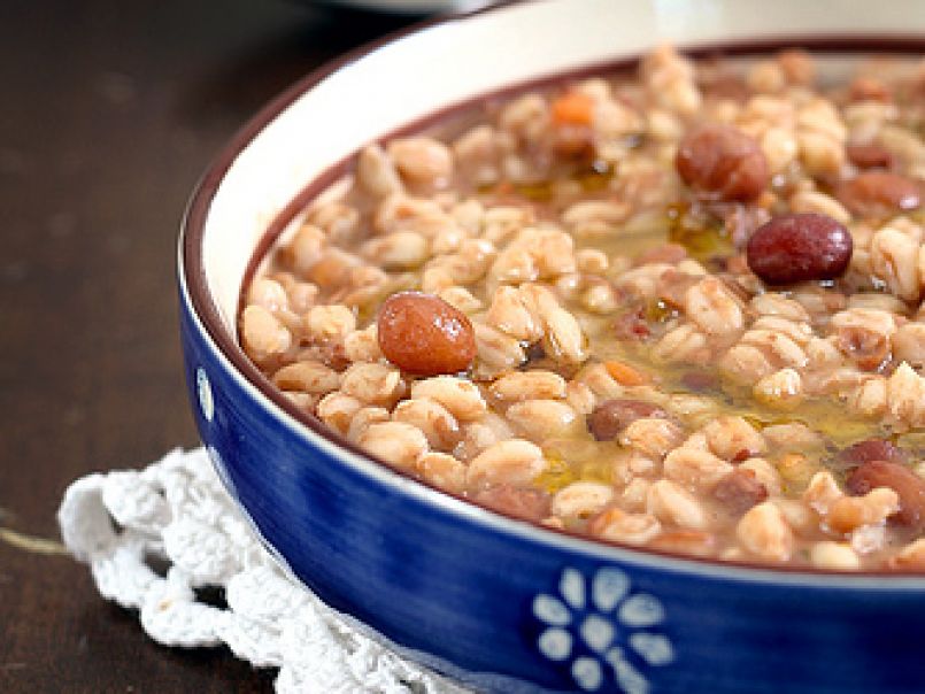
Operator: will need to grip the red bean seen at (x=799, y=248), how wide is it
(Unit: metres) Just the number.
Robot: 0.009
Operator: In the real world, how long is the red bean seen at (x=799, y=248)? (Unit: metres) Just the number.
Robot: 0.014
